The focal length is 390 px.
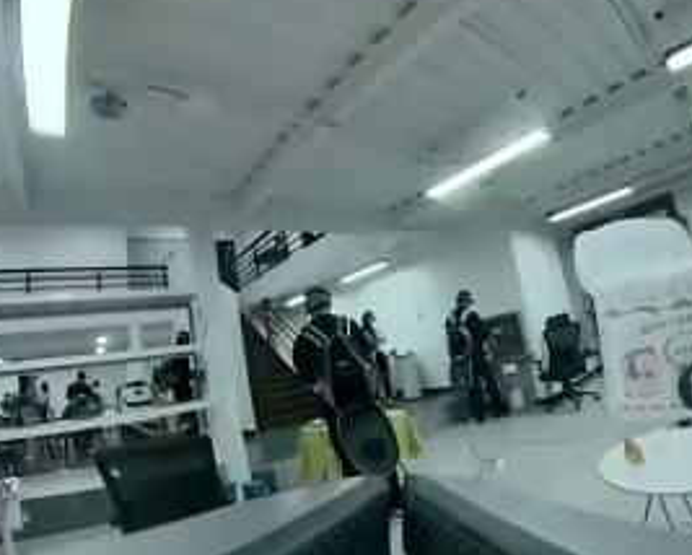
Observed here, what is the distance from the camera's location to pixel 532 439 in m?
3.463

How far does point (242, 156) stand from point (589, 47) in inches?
115.22

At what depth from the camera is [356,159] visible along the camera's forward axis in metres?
3.717

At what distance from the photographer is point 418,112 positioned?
121.08 inches

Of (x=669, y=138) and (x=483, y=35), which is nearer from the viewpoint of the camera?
(x=483, y=35)

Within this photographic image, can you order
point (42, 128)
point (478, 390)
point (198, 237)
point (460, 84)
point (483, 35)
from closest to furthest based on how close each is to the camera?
1. point (42, 128)
2. point (483, 35)
3. point (460, 84)
4. point (198, 237)
5. point (478, 390)

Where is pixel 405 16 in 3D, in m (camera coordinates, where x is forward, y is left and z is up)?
(2.004, -0.311, 1.496)

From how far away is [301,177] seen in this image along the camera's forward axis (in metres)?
3.904

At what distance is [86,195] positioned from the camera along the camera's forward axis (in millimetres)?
3296

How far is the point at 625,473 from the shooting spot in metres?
0.948

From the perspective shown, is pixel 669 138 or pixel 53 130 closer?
pixel 53 130

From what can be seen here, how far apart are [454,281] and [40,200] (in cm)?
485.6

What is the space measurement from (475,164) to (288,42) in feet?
5.978

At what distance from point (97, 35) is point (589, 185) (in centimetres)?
556.3

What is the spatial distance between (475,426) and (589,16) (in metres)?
4.343

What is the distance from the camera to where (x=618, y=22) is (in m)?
2.080

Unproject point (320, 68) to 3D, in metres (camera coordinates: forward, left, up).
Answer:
(2.412, 0.189, 1.359)

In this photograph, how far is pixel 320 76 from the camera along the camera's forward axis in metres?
2.494

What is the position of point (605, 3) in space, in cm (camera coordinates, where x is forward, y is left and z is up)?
(193.0, -162.7, 180.6)

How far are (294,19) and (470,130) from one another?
2.093 metres

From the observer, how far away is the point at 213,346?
11.125ft

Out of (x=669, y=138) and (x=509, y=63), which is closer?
(x=509, y=63)

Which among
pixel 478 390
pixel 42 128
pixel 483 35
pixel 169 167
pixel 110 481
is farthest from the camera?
pixel 478 390
